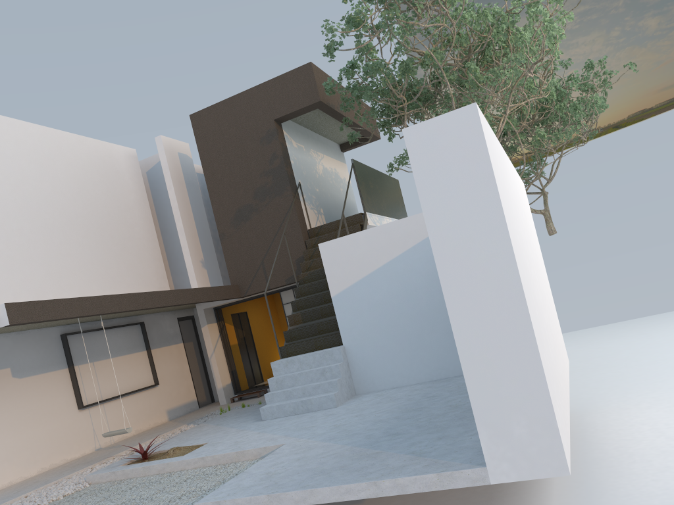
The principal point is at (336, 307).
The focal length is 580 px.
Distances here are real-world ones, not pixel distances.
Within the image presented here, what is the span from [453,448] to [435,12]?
21.0m

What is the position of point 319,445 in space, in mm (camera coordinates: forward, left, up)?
(5599, 168, -1332)

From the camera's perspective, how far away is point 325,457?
5039 mm

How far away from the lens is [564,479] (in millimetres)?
5250

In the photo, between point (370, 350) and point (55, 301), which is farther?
point (370, 350)

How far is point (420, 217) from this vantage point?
7.81 metres

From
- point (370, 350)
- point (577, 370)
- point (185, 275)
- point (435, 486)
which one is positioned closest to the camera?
point (435, 486)

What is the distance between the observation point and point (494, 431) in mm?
3689

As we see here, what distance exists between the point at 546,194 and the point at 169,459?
40.9 ft

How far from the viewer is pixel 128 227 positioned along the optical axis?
11.8m

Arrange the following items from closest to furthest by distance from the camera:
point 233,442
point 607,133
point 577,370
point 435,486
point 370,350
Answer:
point 435,486 → point 233,442 → point 370,350 → point 577,370 → point 607,133

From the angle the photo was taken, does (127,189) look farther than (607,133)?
No

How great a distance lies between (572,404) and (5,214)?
355 inches

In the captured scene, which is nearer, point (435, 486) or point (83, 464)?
point (435, 486)

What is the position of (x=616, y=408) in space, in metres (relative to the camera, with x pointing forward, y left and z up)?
(7.14, -3.43, -1.24)

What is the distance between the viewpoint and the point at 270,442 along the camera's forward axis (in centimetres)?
634

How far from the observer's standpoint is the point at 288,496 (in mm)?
4281

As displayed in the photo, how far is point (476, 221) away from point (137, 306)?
6363 mm

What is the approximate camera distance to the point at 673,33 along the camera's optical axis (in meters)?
17.0

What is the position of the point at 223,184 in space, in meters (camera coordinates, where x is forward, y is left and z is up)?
(11.35, 2.22, 2.40)

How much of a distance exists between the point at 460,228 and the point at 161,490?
162 inches

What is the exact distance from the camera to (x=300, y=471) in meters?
4.80

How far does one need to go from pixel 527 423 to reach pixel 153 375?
9185mm
